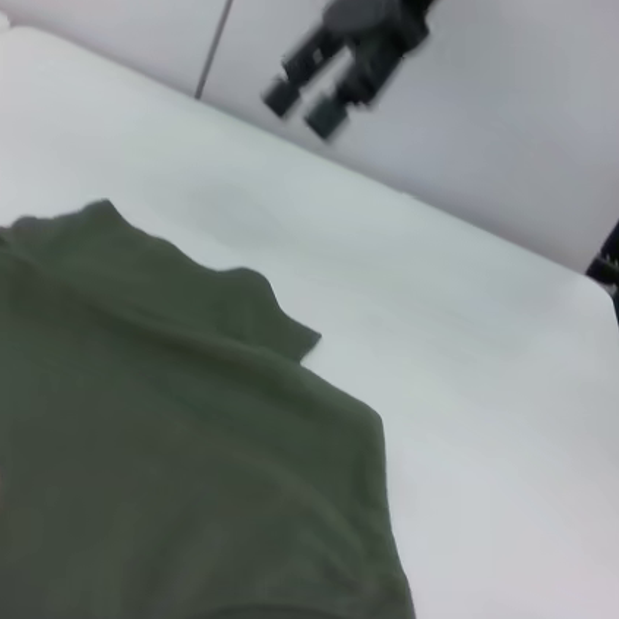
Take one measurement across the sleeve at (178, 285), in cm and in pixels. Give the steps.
True size ≈ 18.2 cm
Endpoints: (41, 219), (310, 349)
Apparent size = √((310 - 41)² + (349 - 219)²) = 299 px
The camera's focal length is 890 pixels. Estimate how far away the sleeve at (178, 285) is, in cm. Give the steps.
Depth = focal length · true size / apparent size = 890 · 18.2 / 299 = 54.2 cm
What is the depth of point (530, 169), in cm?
76.7
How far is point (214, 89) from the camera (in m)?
0.825
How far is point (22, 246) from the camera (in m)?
0.514
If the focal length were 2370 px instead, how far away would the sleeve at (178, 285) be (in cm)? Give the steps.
Depth = focal length · true size / apparent size = 2370 · 18.2 / 299 = 144.3 cm
